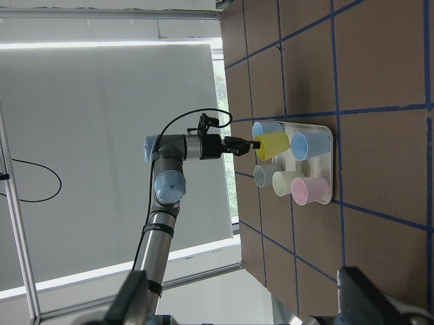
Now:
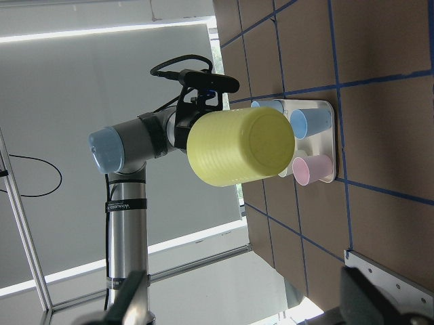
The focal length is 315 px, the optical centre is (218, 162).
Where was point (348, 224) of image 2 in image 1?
[342, 245]
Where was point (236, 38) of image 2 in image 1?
[241, 61]
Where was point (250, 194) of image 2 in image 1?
[245, 212]
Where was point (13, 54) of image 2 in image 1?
[19, 61]
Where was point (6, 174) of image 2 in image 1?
[7, 178]
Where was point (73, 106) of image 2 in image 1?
[74, 115]
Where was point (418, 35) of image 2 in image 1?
[415, 72]
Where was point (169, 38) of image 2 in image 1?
[174, 55]
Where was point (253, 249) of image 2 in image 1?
[245, 267]
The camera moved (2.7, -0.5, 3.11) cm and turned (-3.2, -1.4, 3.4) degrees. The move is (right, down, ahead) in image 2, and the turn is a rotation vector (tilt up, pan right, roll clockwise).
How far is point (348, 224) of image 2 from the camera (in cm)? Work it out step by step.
Match in image 1: (342, 245)
Lens distortion: small
With the camera's turn undone = (342, 245) rotated by (3.2, 1.4, -3.4) degrees = (354, 220)
Shift in x = 354 − 348 = 6 px, too small to triangulate
Depth by eye ≈ 82.4 cm
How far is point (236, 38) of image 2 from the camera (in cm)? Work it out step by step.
Match in image 1: (241, 61)
Lens distortion: small
With the camera's turn undone = (241, 61) rotated by (3.2, 1.4, -3.4) degrees = (243, 40)
Shift in x = 243 − 236 = 7 px, too small to triangulate
Depth by eye ≈ 121.5 cm
